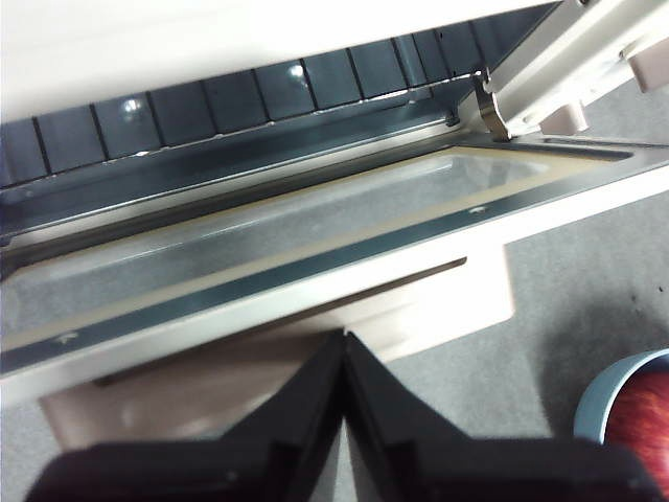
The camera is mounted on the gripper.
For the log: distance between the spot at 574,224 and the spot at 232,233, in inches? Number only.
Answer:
10.4
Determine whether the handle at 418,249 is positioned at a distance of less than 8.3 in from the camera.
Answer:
Yes.
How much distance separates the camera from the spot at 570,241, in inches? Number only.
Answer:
13.6
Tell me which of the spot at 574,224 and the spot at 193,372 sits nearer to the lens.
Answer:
spot at 193,372
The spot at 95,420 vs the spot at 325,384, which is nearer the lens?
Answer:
spot at 325,384
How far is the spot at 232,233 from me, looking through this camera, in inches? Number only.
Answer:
7.5
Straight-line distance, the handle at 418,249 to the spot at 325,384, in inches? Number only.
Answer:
1.7
